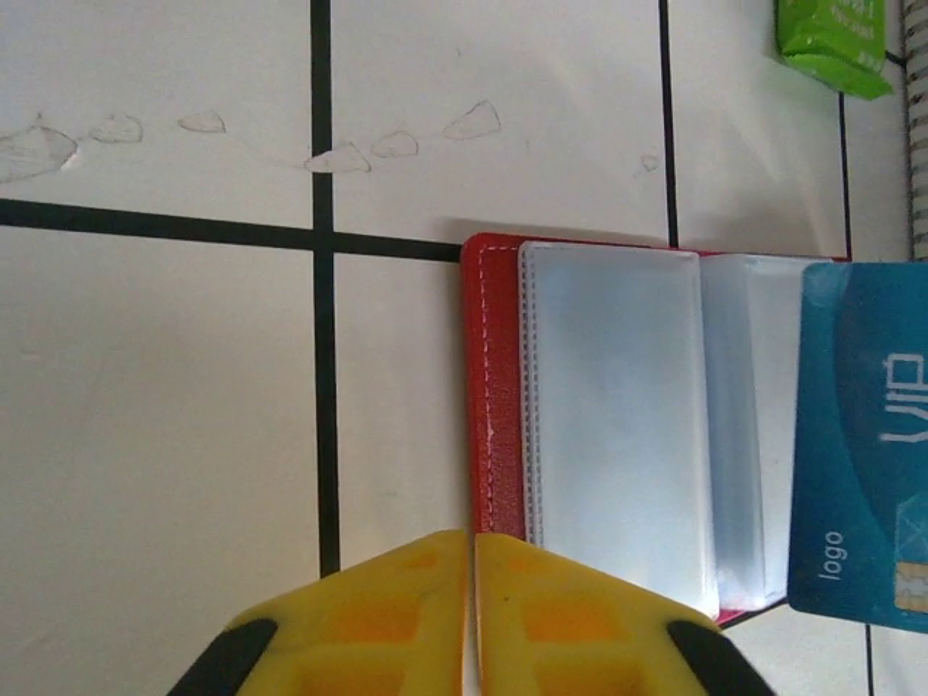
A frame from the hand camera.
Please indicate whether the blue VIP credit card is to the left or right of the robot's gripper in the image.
right
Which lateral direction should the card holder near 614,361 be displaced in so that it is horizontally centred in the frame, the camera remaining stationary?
left
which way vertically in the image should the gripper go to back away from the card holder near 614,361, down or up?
down
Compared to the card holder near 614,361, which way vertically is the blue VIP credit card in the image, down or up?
down
